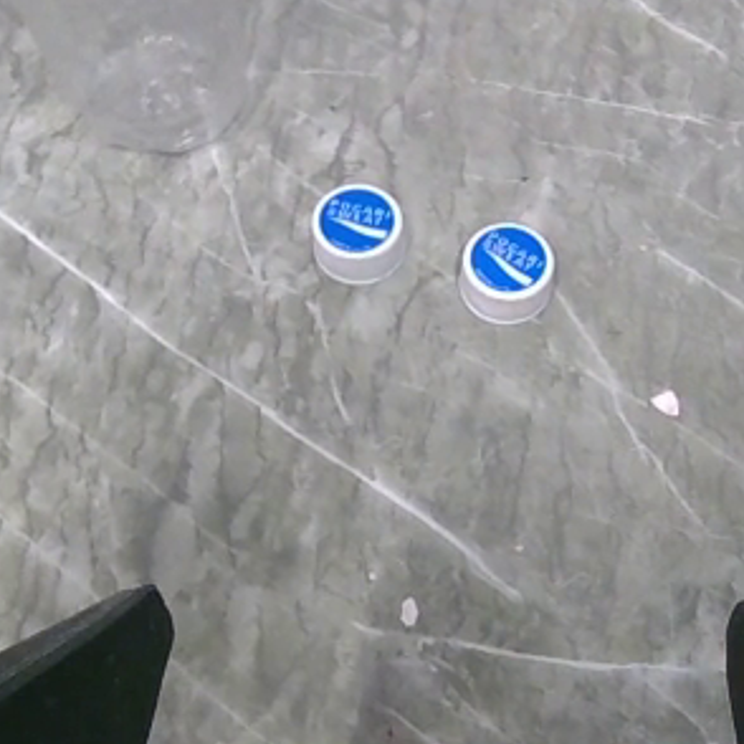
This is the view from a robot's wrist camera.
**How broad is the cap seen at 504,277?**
about 2.9 centimetres

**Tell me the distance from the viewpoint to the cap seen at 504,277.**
about 31.3 centimetres

